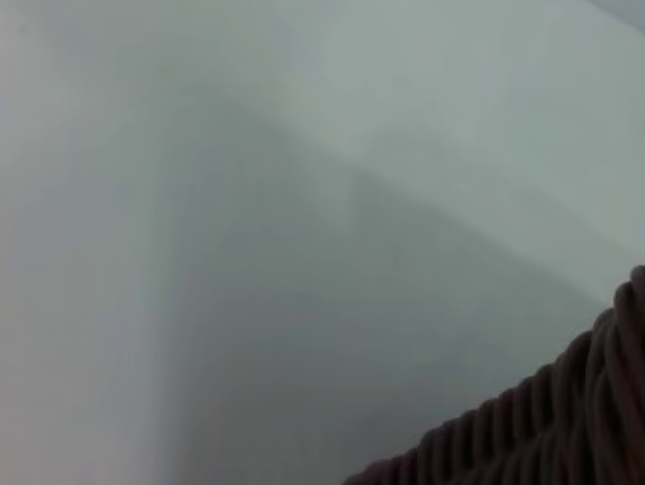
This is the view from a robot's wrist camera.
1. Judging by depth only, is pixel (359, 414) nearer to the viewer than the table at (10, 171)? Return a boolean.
False
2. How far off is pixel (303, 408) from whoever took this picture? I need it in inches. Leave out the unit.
13.1
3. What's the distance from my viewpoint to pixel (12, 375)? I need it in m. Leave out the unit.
0.280
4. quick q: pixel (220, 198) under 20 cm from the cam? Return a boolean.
False
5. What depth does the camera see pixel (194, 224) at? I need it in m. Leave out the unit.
0.333
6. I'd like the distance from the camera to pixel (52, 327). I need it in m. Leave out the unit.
0.291
